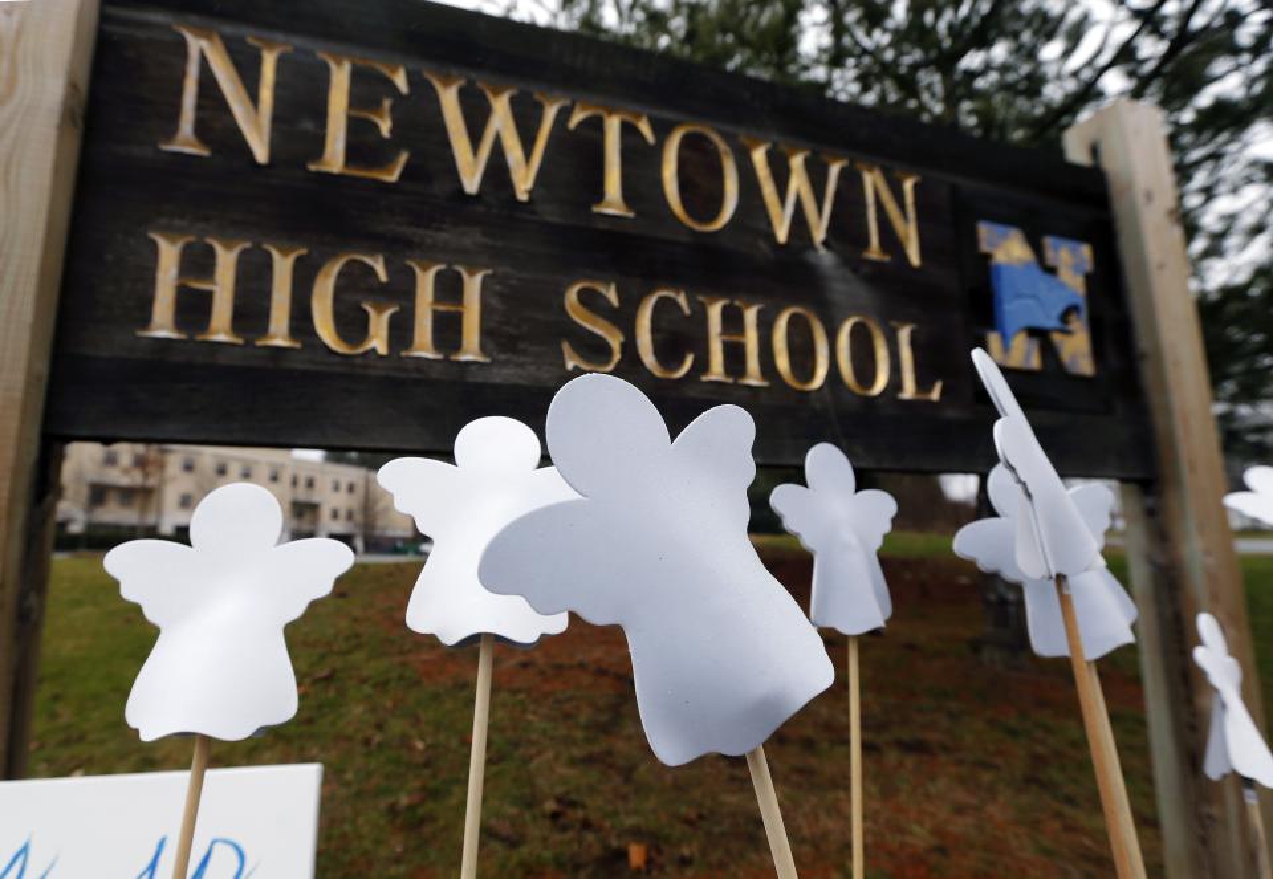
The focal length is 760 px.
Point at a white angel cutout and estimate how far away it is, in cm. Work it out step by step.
Location: (666, 569)
Edge pixels: (562, 389), (764, 739)
Size in pixels = √((764 − 562)² + (739 − 389)²) = 404 px
Physical size ≈ 24.3 cm
Depth = focal length × physical size ÷ size in pixels = 760 × 24.3 ÷ 404 = 45.7 cm
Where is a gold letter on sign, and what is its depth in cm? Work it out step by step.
Location: (493, 131)
Edge pixels: (424, 74), (539, 169)
Size in pixels = √((539 − 424)² + (169 − 74)²) = 149 px
Physical size ≈ 19.9 cm
Depth = focal length × physical size ÷ size in pixels = 760 × 19.9 ÷ 149 = 101.5 cm
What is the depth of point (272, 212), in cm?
92.1
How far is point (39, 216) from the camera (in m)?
0.817
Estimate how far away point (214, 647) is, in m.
0.559
